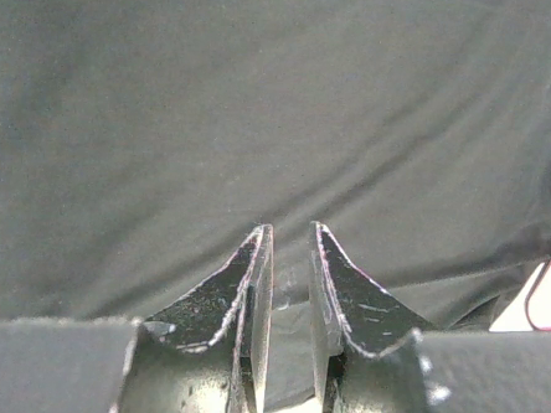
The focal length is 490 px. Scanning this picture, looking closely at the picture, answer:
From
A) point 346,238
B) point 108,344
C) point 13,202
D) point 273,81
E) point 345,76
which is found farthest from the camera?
point 346,238

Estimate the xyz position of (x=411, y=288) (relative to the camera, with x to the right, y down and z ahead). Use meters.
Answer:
(0.126, 0.075, 0.451)

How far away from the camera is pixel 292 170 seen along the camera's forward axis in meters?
0.320

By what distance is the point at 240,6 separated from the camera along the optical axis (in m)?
0.249

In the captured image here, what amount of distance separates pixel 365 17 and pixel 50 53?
0.588 ft

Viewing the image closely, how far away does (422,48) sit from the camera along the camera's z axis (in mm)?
324

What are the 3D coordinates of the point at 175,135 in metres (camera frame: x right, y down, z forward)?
(-0.055, -0.039, 0.268)

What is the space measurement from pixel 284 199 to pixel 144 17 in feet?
0.483

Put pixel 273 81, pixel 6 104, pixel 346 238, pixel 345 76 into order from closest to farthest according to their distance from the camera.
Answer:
pixel 6 104, pixel 273 81, pixel 345 76, pixel 346 238

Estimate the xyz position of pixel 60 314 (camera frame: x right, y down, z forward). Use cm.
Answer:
(-12.4, 6.2, 28.8)

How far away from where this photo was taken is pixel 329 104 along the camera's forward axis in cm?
30.9

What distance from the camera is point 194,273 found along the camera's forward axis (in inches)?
12.66

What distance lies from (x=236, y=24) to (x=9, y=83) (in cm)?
11.3

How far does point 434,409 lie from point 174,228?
26.6 cm

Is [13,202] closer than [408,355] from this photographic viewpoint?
No

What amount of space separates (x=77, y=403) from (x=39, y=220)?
24.5 centimetres

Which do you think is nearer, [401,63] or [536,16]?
[401,63]

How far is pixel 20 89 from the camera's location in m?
0.220

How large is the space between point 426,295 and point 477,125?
0.174m

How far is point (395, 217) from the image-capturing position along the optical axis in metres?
0.393

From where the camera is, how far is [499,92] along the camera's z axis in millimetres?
383

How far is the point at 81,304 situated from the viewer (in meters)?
0.292
